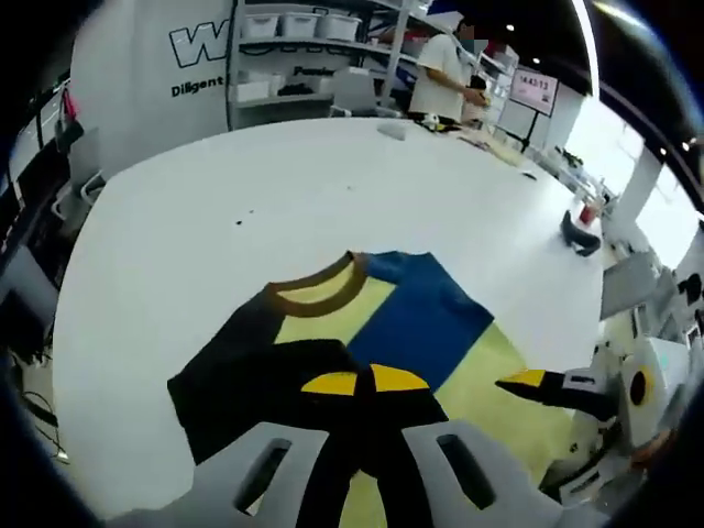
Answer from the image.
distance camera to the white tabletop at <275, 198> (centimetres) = 40.6
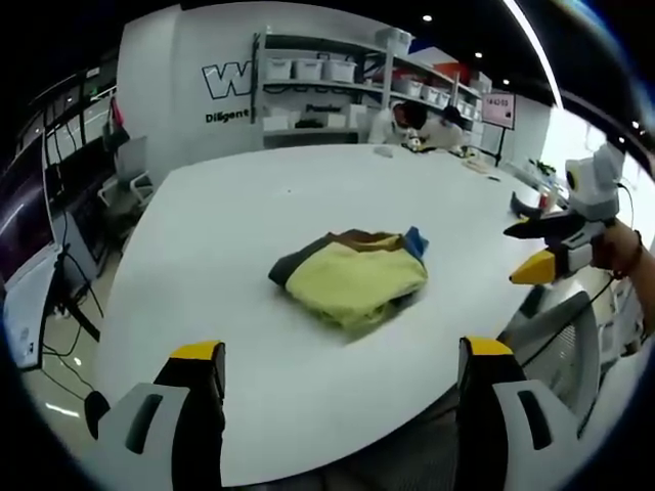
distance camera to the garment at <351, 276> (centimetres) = 28.8
